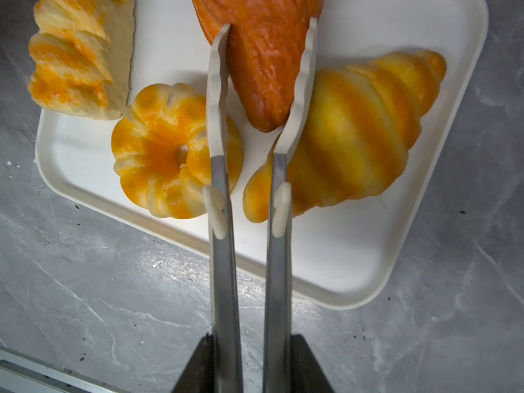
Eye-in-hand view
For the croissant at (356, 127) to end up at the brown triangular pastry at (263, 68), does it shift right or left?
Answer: Left.
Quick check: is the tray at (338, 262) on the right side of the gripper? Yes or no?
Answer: Yes.
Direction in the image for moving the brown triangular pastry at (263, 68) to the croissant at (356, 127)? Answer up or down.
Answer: Down.
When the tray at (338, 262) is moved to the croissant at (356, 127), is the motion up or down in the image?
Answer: Up.
